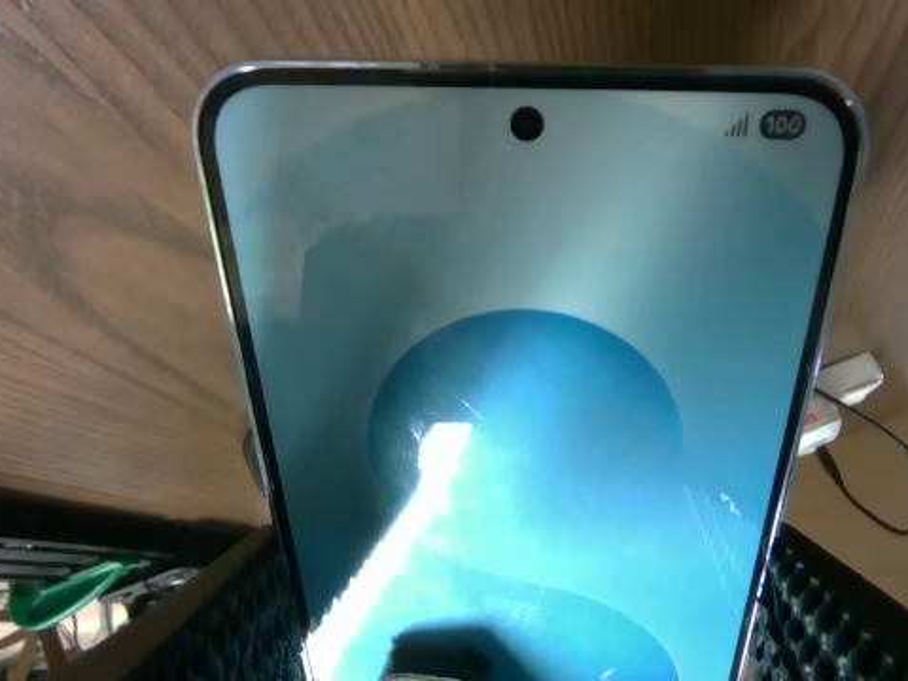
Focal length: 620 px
Input: In this image, how far are the gripper's fingertips from the phone at (528, 243)? Reply in plain English.
Output: roughly 5.2 cm
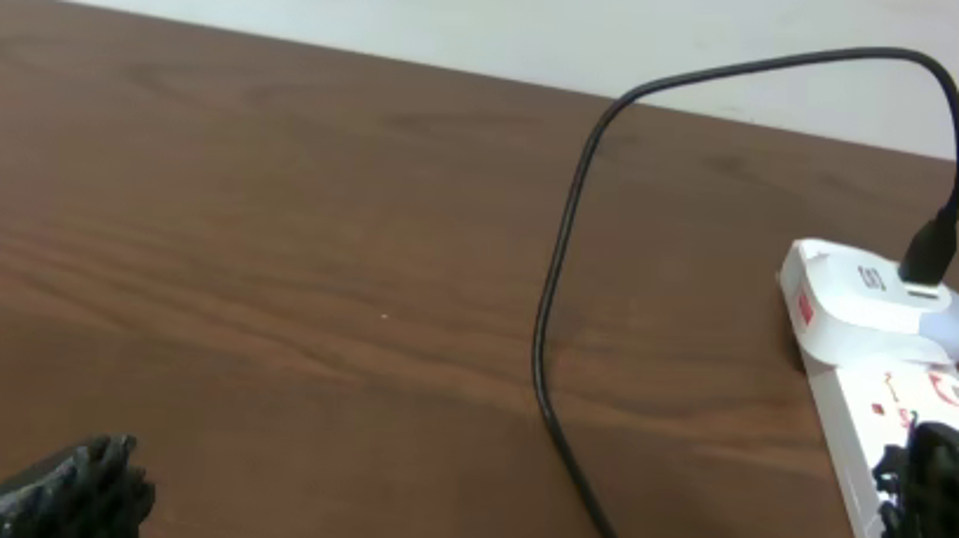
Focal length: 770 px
Input: In this image, how far are the gripper's fingertips from the white adapter at (884, 327)? Reply in plain English.
Output: roughly 27.6 cm
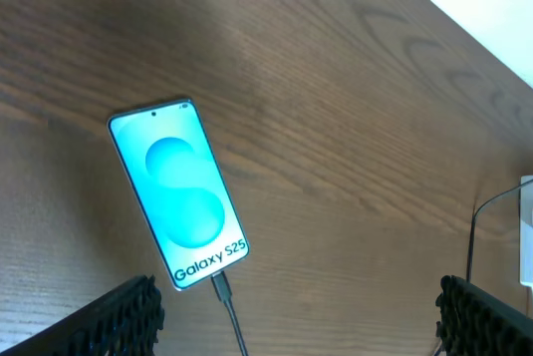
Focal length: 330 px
Input: In this image, how far are the gripper's fingertips from the phone at (157, 134)? Reply in plain English.
Output: roughly 21.3 cm
